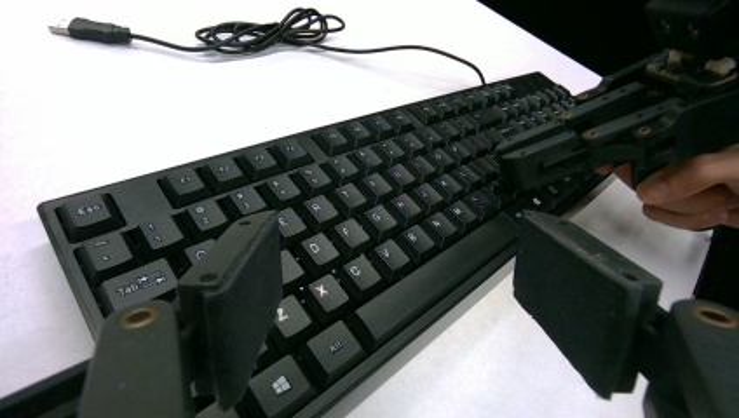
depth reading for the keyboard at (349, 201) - 19.2 cm
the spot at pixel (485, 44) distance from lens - 46.8 cm
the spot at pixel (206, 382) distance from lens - 6.9 cm
